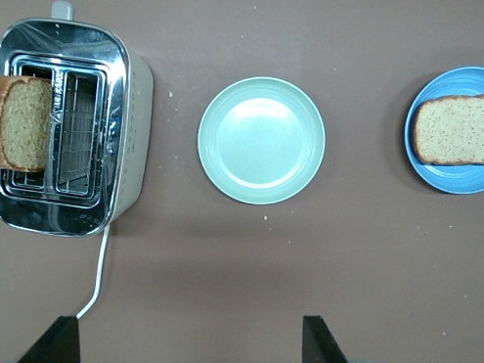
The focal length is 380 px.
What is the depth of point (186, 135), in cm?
61.6
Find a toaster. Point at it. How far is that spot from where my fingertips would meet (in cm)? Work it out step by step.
Where the fingertips would meet: pixel (192, 323), depth ≈ 16.4 cm
Toaster: pixel (90, 180), depth ≈ 44.2 cm
Ahead = object depth - fingertip depth = 44.2 - 16.4 = 27.8 cm
Right of the fingertips ≈ -13.7 cm
Down from the fingertips ≈ -6.2 cm
Distance = √(ahead² + right² + down²) = √(27.8² + (-13.7)² + (-6.2)²) = 31.6 cm
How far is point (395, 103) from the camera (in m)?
0.609
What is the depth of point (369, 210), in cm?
63.1
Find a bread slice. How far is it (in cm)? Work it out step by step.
Location: (21, 100)
Edge pixels: (14, 170), (20, 76)
Size in the image = √((20 - 14)² + (170 - 76)²) = 94 px
Physical size ≈ 10.1 cm
Depth = focal length × physical size / size in the image = 380 × 10.1 / 94 = 40.8 cm
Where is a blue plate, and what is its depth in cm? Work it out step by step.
Location: (468, 80)
Edge pixels: (465, 68), (465, 193)
Size in the image = 193 - 68 = 125 px
Physical size ≈ 19.8 cm
Depth = focal length × physical size / size in the image = 380 × 19.8 / 125 = 60.2 cm
